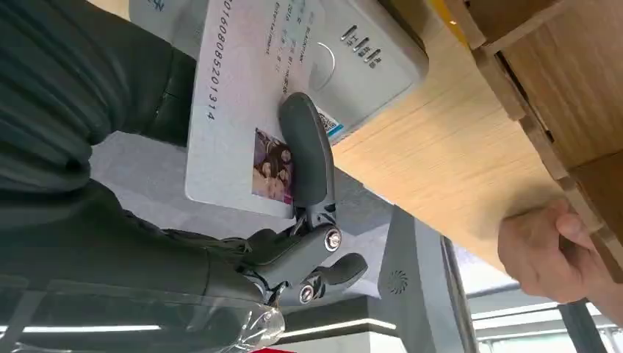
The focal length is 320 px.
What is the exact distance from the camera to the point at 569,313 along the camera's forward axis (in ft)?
9.496

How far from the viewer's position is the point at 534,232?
0.896ft

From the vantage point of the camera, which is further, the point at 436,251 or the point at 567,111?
the point at 436,251

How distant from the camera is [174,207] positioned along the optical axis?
1.922 metres

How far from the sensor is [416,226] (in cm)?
129.9

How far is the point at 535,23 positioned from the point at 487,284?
3403mm

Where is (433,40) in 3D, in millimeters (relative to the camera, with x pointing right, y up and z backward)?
(66, 75, -170)

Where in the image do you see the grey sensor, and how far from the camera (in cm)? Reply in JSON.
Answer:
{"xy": [345, 59], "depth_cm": 15.0}

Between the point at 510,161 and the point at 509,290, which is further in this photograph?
the point at 509,290

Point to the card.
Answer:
[242,110]

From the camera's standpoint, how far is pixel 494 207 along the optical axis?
30.7cm

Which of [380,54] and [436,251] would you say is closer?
[380,54]

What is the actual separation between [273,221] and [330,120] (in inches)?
75.37

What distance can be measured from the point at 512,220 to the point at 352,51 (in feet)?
0.881

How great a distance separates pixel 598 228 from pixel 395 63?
10.2cm

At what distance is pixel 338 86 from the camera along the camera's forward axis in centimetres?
16.2

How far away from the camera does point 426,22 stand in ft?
0.532

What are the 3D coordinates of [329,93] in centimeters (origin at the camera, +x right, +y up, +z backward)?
(0.9, 4.4, -16.6)

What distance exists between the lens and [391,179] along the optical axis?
0.273 meters
